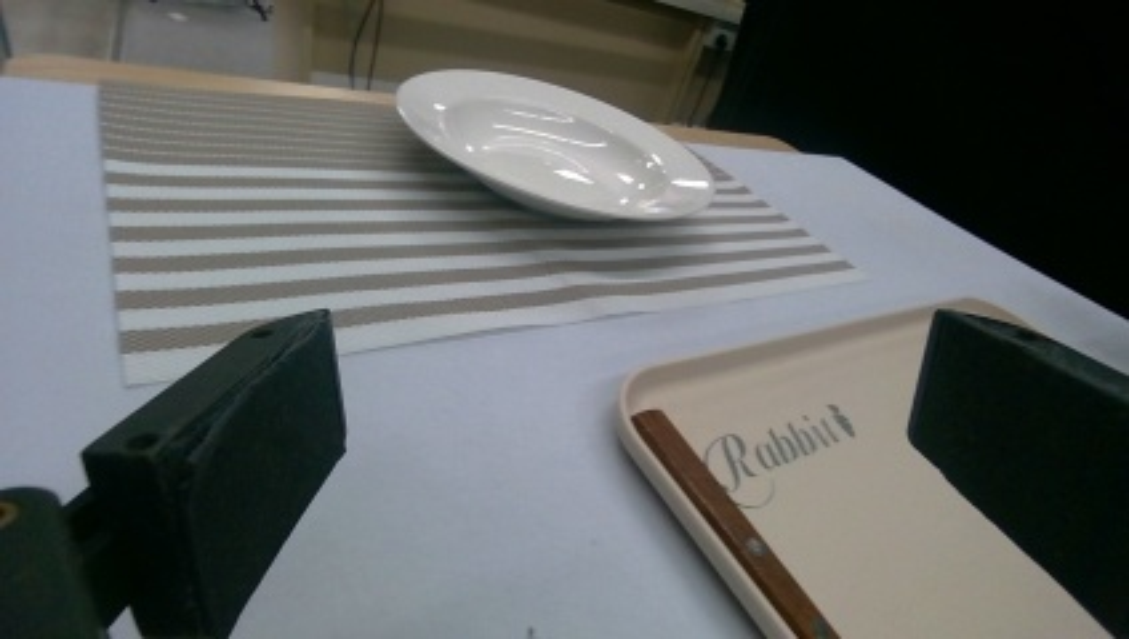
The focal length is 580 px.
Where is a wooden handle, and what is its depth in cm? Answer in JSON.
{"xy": [730, 525], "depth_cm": 18.8}
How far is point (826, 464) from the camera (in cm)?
24.3
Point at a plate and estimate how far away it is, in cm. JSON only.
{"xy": [563, 153], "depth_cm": 42.7}
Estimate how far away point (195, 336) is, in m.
0.201
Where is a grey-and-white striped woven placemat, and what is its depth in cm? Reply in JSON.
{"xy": [288, 206], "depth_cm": 28.2}
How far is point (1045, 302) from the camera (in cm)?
51.0
